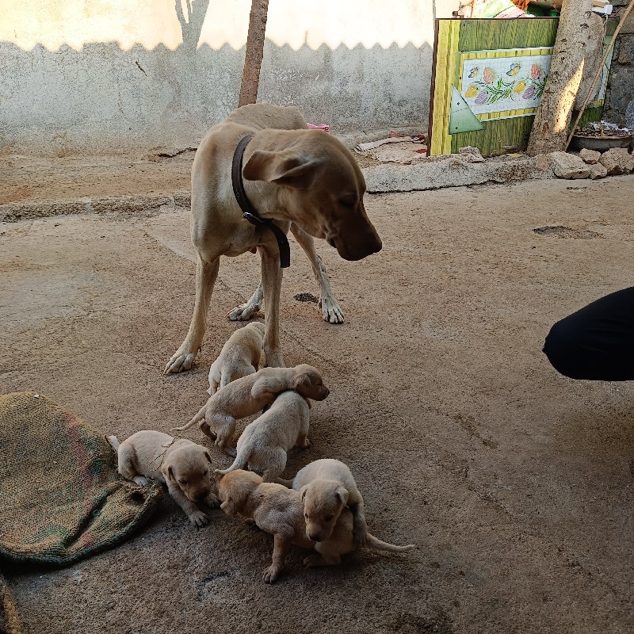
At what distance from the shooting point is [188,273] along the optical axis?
4523mm

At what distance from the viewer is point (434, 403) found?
2.95m

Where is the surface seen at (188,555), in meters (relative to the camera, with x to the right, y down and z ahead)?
(-0.40, 0.75, 2.06)

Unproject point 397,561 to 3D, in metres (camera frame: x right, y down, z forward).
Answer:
(0.25, 0.76, 2.04)

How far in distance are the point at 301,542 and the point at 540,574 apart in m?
0.73

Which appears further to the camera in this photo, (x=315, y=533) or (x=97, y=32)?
(x=97, y=32)

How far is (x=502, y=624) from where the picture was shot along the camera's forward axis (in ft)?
5.96

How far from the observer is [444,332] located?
3643 mm

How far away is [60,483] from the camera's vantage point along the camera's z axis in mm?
2285

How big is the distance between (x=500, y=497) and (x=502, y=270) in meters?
2.52

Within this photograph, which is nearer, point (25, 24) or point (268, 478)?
point (268, 478)

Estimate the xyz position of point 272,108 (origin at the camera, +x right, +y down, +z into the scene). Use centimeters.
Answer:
(-24, -113, 358)

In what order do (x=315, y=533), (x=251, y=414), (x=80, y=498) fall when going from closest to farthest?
(x=315, y=533), (x=80, y=498), (x=251, y=414)

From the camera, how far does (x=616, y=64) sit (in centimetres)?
916

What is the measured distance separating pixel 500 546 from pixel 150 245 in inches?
147

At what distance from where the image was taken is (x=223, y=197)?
115 inches

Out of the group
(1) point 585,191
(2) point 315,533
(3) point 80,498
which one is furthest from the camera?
(1) point 585,191

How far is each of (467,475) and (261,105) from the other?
229 cm

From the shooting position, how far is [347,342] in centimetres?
357

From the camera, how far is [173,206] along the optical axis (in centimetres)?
611

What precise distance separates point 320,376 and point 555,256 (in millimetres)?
2943

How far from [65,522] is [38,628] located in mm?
389

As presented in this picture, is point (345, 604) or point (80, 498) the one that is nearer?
point (345, 604)
